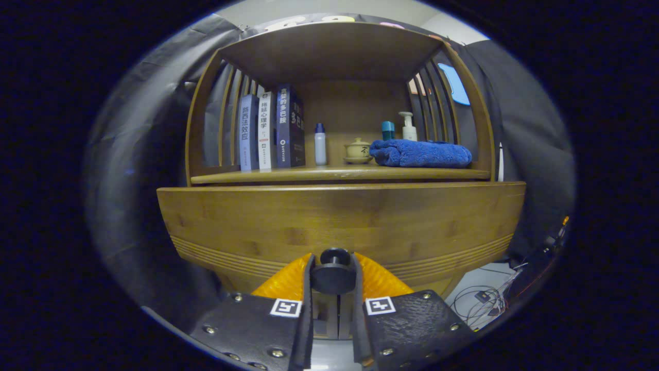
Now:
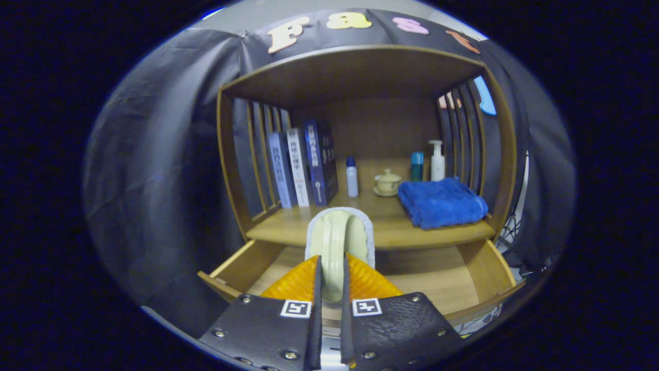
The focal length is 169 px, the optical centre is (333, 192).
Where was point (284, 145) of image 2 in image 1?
[255, 107]
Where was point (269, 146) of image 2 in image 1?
[239, 107]
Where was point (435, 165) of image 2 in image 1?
[407, 134]
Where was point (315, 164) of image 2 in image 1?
[282, 121]
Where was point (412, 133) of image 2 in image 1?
[383, 110]
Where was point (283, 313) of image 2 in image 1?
on the gripper
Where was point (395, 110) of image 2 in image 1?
[367, 90]
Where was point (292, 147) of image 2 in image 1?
[262, 107]
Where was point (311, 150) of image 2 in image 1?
[280, 109]
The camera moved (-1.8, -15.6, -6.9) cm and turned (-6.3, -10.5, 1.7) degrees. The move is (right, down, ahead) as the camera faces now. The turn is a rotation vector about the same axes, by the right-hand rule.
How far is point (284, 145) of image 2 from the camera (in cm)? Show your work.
Same point in image 1: (255, 107)
Lens distortion: too large to triangulate
Estimated depth ~ 44.3 cm
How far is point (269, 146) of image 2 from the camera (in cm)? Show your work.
Same point in image 1: (239, 107)
Lens distortion: too large to triangulate
Estimated depth ~ 43.4 cm
